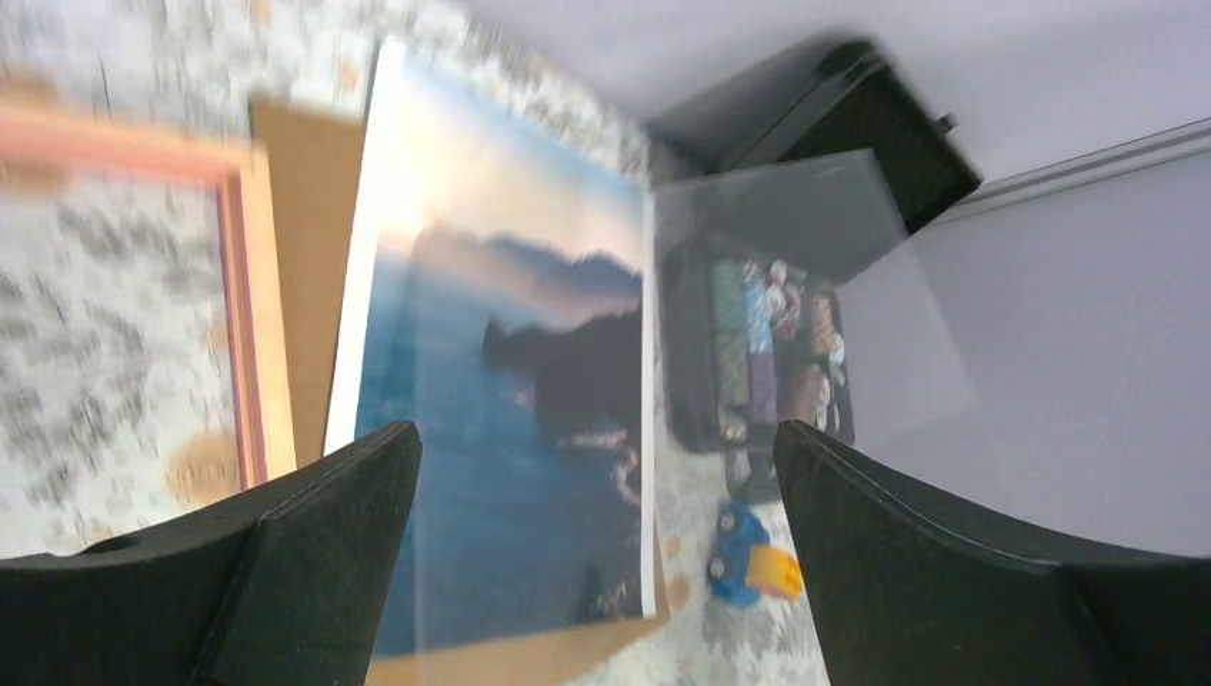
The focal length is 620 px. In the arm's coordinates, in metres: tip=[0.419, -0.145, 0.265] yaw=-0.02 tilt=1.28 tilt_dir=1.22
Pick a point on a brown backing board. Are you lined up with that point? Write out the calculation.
Brown backing board: at (313, 142)
Where the gripper would land if it went straight down: (234, 468)
Gap right in the image ≈ 0.014 m
Gap up in the image ≈ 0.196 m
Image right, in the arm's axes = (cos(yaw), sin(yaw)) = (cos(-0.02), sin(-0.02)) = (1.000, -0.020)
Image up, in the arm's axes = (-sin(yaw), cos(yaw)) = (0.020, 1.000)
Move = gap right * image right + gap up * image up = 0.014 * (1.000, -0.020) + 0.196 * (0.020, 1.000) = (0.018, 0.196) m
New position = tip + move = (0.419, -0.145) + (0.018, 0.196) = (0.437, 0.051) m
Distance to move = sqrt(0.018^2 + 0.196^2) = 0.197 m
Lined up (within 0.02 m)? 0.197 >= 0.02, so no
